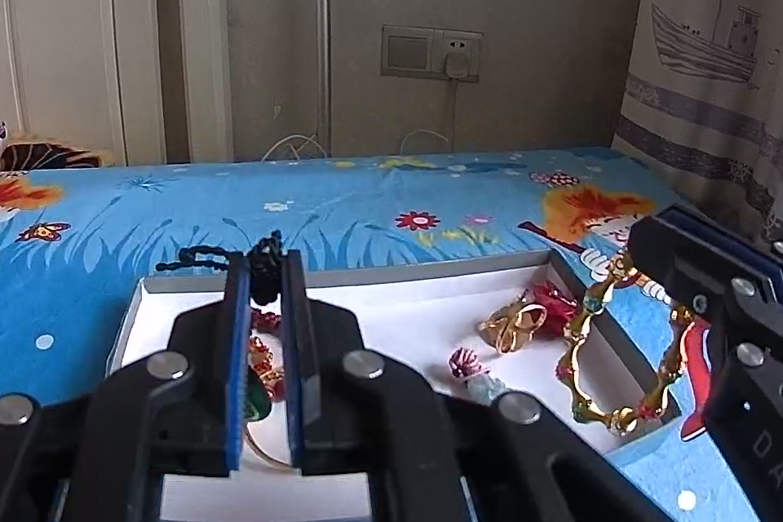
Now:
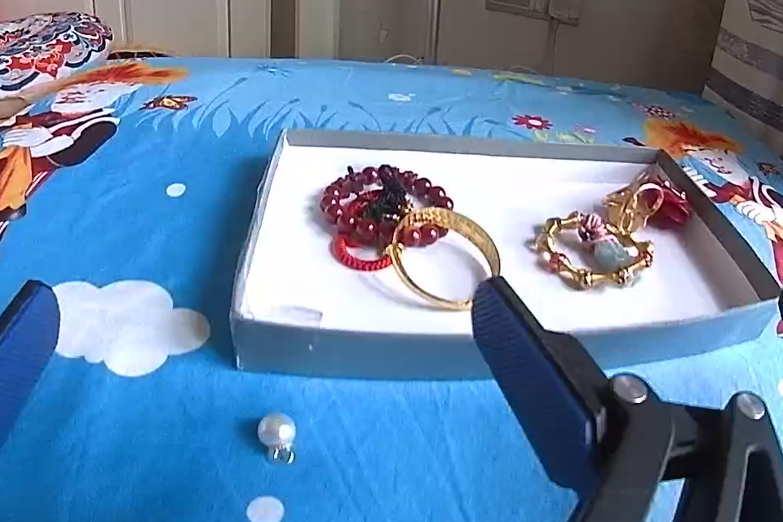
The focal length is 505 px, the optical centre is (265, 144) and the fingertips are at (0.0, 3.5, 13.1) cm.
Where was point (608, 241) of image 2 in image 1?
[481, 375]
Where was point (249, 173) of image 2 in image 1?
[113, 320]
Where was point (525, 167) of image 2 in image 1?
[397, 292]
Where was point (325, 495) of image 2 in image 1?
out of view
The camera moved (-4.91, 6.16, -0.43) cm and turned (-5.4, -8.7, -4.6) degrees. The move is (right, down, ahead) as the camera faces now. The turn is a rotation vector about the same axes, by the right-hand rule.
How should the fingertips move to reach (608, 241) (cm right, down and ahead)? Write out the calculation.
In image 1: (481, 375)
Lens distortion: too large to triangulate
Depth by eye ≈ 23.6 cm
Right of the camera ≈ 19.5 cm
Down from the camera ≈ 5.5 cm
From the fingertips = (right, down, depth) - fingertips = (19.5, 5.5, 23.6) - (0.0, 3.5, 13.1) = (19.5, 2.0, 10.5) cm
Is that point where the fingertips would close? no
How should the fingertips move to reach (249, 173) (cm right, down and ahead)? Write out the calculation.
In image 1: (113, 320)
Lens distortion: too large to triangulate
Depth by eye ≈ 34.5 cm
Right of the camera = (x - centre x) · depth / focal length = (249 - 265) · 34.5 / 505 = -1.1 cm
Down from the camera = (y - centre y) · depth / focal length = (173 - 144) · 34.5 / 505 = 2.0 cm
From the fingertips = (right, down, depth) - fingertips = (-1.1, 2.0, 34.5) - (0.0, 3.5, 13.1) = (-1.1, -1.5, 21.4) cm
Is that point where the fingertips would close? no
